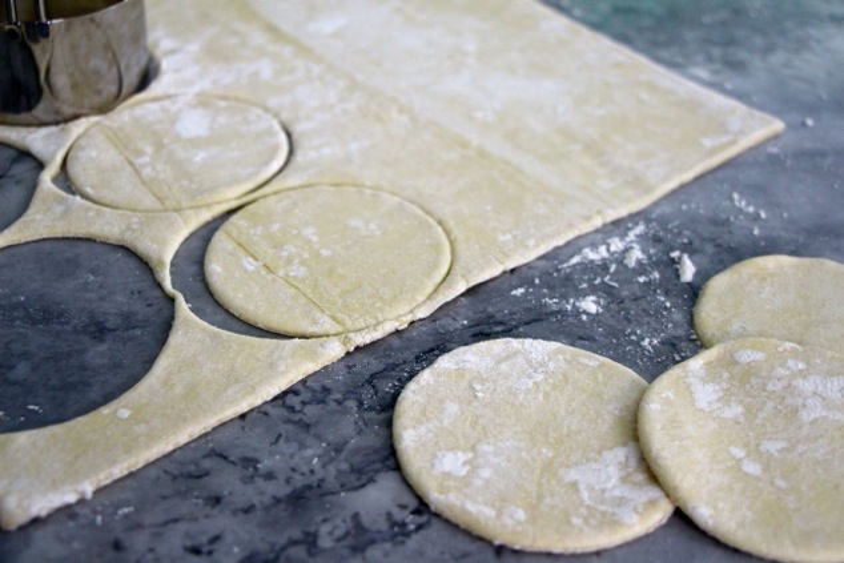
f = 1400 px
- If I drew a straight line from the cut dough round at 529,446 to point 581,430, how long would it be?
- 1.7 centimetres
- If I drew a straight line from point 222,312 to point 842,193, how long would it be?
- 23.4 centimetres
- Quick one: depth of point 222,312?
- 44.6 centimetres
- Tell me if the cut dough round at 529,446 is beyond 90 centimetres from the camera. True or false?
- False
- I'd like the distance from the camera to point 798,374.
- 41.4 centimetres
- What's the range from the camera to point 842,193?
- 51.7 centimetres
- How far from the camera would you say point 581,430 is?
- 40.1 centimetres
